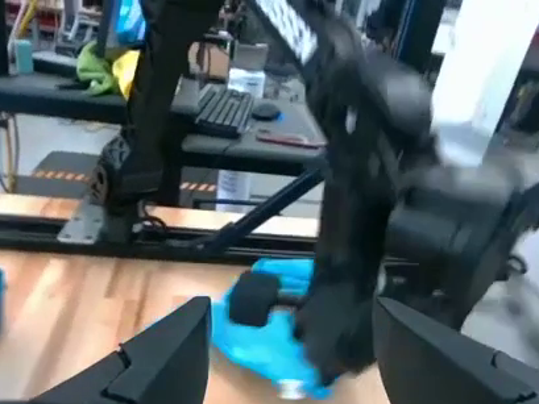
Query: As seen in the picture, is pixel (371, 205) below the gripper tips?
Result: no
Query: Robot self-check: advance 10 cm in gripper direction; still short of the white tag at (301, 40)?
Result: yes
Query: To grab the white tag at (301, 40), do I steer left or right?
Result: right
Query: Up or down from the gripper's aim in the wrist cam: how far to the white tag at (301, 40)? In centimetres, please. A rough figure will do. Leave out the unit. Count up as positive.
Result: 9
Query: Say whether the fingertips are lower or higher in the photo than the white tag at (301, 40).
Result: lower
